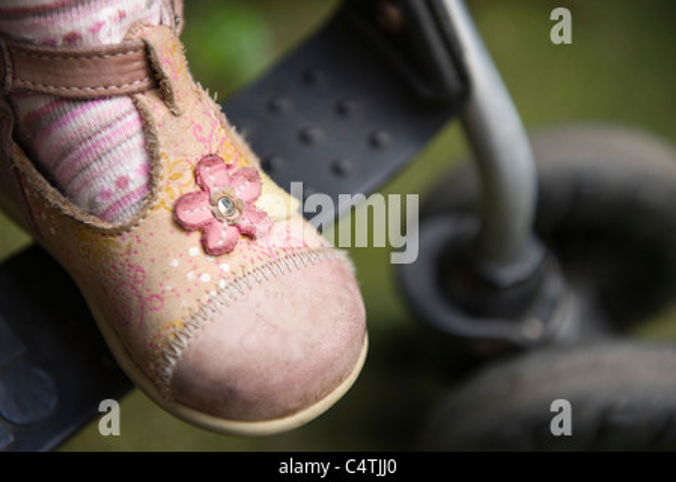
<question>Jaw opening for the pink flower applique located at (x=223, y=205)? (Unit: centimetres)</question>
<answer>roughly 2.6 centimetres</answer>
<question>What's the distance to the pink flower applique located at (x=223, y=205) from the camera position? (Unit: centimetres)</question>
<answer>roughly 31.1 centimetres</answer>
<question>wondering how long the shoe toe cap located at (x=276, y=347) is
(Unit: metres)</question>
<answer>roughly 0.056 metres</answer>
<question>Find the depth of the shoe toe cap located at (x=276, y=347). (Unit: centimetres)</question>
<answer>roughly 30.4 centimetres</answer>
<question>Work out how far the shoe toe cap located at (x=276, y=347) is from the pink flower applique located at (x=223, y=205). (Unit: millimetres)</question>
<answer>roughly 41 millimetres</answer>
